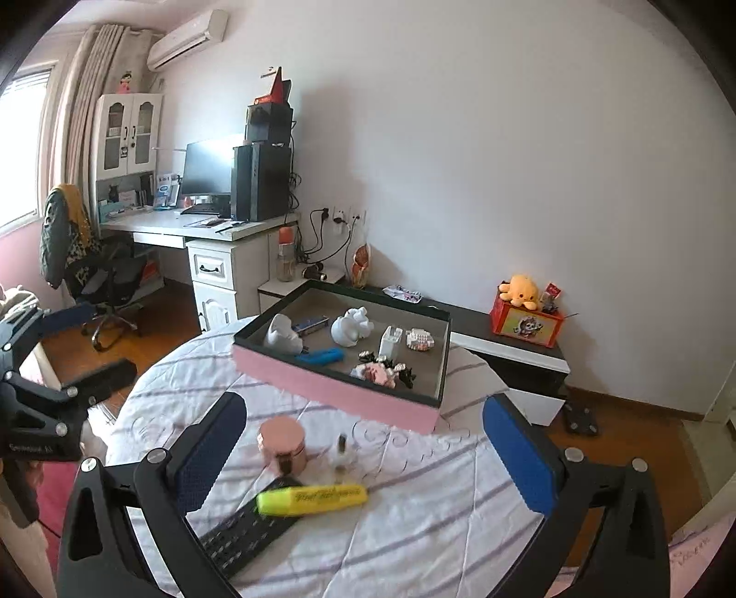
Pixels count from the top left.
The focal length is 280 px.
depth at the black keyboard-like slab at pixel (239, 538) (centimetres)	17
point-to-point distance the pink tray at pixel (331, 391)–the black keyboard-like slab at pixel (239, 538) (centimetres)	20
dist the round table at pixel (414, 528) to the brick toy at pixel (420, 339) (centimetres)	30
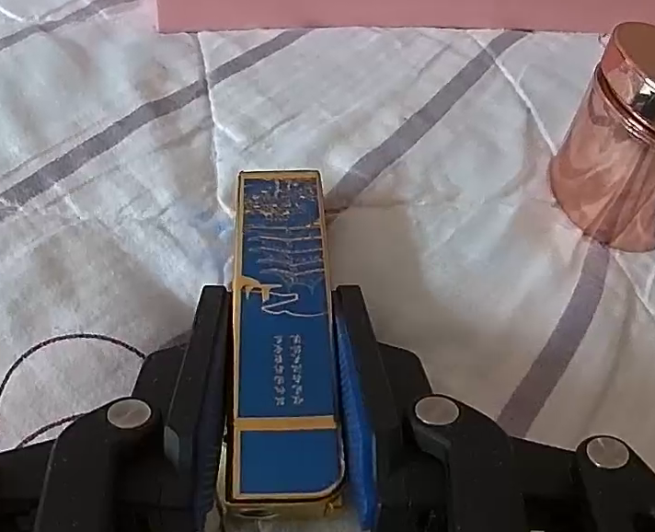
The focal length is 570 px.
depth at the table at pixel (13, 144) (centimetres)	14
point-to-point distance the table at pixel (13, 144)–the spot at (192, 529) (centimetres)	12
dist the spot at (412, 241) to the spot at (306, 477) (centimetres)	7
